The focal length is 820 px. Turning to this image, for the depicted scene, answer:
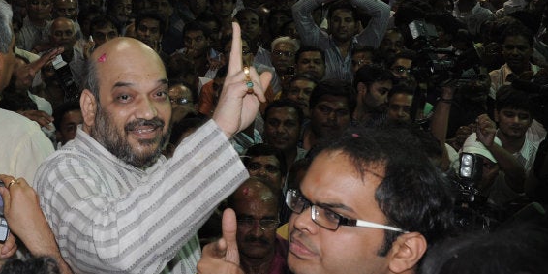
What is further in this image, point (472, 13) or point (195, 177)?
point (472, 13)

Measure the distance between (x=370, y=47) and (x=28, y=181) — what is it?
4.82 meters

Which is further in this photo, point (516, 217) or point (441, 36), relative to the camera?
point (441, 36)

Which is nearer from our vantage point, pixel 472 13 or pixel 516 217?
pixel 516 217

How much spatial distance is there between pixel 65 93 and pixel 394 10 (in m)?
4.78

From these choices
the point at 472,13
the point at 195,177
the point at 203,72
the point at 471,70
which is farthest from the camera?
the point at 472,13

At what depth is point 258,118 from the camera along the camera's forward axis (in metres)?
6.39

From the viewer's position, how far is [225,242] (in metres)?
1.89

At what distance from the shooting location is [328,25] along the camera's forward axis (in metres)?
7.42

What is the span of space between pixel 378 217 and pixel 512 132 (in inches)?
143

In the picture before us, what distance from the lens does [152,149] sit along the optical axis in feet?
7.65

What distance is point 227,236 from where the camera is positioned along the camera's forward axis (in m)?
1.95

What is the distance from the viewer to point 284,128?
5.58 meters

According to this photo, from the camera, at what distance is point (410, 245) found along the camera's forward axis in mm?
1892

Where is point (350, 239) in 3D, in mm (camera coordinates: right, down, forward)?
(175, 236, 1892)

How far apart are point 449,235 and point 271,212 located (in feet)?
6.24

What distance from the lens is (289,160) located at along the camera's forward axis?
219 inches

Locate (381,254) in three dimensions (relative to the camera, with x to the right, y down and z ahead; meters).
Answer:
(0.25, 0.27, 1.90)

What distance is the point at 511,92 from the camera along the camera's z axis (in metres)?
5.29

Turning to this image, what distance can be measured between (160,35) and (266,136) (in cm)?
270

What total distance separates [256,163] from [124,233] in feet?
10.1

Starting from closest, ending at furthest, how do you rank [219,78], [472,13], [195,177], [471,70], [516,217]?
[195,177]
[516,217]
[471,70]
[219,78]
[472,13]

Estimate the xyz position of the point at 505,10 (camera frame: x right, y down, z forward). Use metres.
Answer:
(2.75, -1.50, 9.76)
